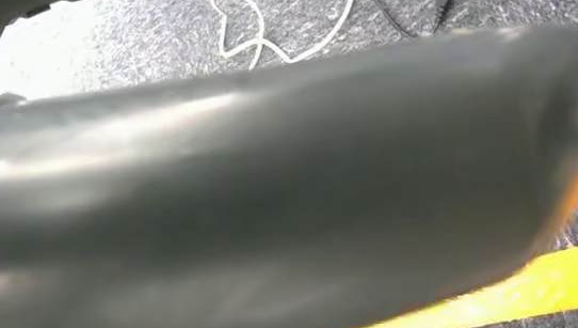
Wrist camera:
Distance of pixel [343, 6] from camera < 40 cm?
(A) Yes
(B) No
B
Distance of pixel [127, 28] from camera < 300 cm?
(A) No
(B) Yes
B
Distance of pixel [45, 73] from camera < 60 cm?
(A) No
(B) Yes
A
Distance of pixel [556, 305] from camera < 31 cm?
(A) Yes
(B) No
B
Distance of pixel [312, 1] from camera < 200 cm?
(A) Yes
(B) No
A
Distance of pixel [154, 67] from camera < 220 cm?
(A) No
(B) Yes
B
